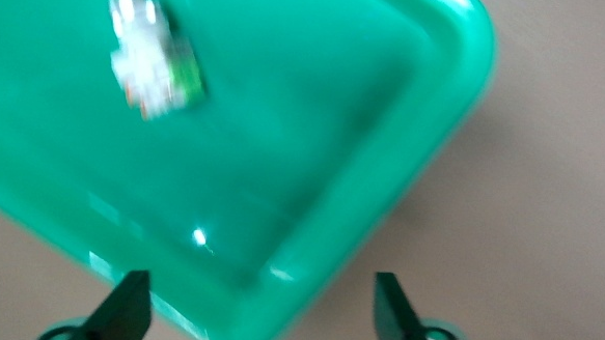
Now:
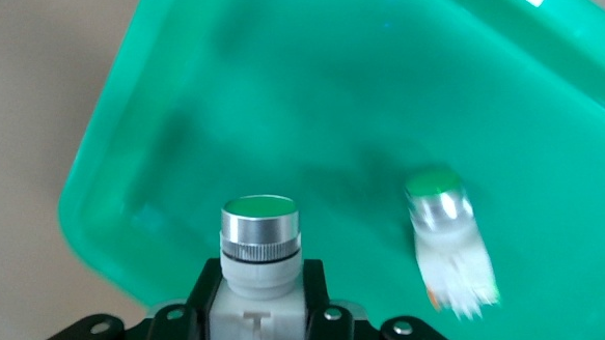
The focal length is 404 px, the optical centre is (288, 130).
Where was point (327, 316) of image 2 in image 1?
on the gripper
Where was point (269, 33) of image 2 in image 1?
out of view
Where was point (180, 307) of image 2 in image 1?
on the gripper
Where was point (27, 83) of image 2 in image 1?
out of view
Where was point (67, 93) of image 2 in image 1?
out of view
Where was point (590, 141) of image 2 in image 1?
out of view
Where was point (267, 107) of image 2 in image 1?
out of view
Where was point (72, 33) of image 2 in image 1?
out of view
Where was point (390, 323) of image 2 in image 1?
on the gripper
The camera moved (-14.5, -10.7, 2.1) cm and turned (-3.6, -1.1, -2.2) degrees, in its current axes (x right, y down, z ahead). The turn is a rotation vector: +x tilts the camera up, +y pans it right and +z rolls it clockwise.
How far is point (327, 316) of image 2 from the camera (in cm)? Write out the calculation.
Match in image 1: it moves with the camera, so can't triangulate
Depth by eye ≈ 11.6 cm
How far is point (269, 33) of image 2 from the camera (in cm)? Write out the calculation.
Match in image 1: out of view, so can't triangulate
Depth by eye ≈ 20.5 cm
